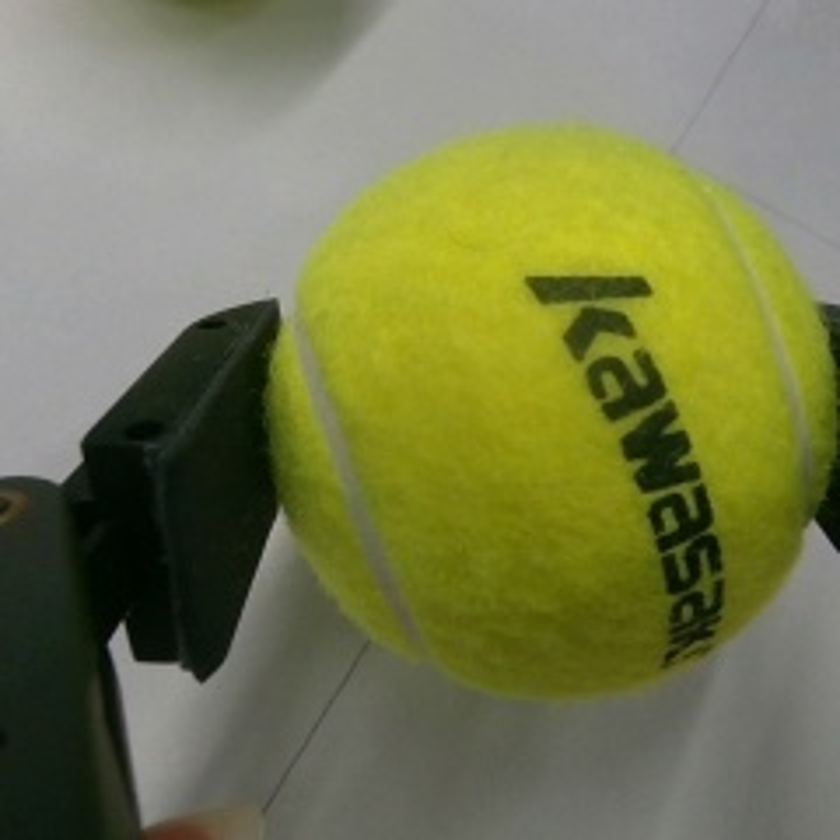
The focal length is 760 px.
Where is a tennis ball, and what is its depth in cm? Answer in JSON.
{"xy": [554, 376], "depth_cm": 5.8}
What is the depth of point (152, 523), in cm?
7.3
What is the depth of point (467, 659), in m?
0.070
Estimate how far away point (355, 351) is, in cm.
6.3
